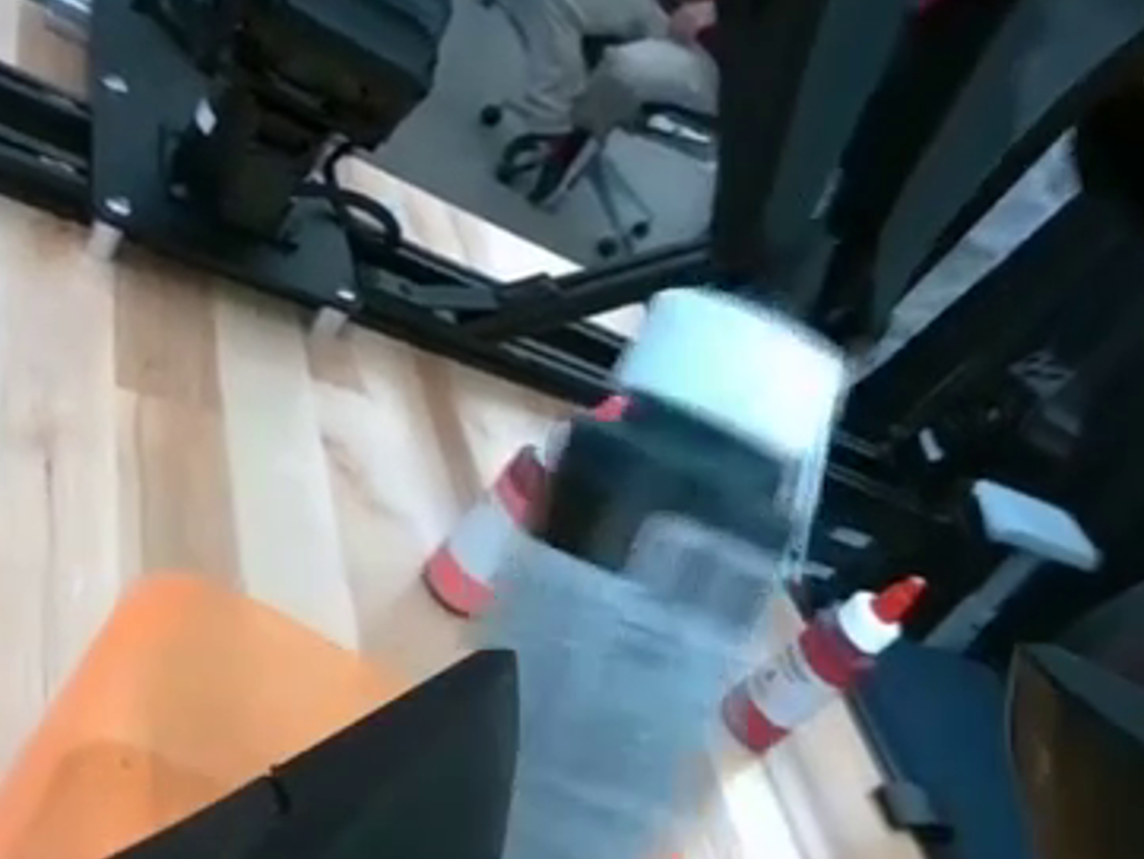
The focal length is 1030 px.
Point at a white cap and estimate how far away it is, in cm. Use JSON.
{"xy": [724, 356], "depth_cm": 12.5}
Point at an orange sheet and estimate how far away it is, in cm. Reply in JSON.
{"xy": [210, 689], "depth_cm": 30.4}
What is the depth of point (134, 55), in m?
0.537
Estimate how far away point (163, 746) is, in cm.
31.4
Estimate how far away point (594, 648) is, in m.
0.121
